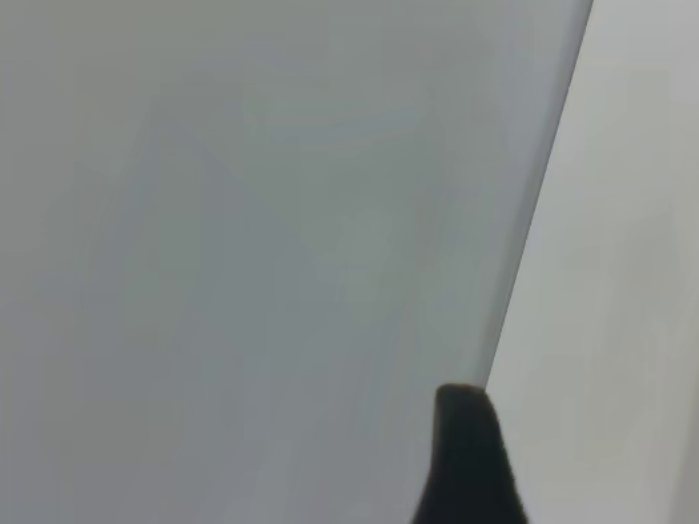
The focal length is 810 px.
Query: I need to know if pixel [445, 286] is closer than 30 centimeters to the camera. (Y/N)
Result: N
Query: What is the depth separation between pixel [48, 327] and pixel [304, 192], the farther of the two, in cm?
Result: 8.3 centimeters
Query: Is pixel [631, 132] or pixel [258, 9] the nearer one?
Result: pixel [258, 9]
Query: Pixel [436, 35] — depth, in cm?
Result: 58.1 centimeters
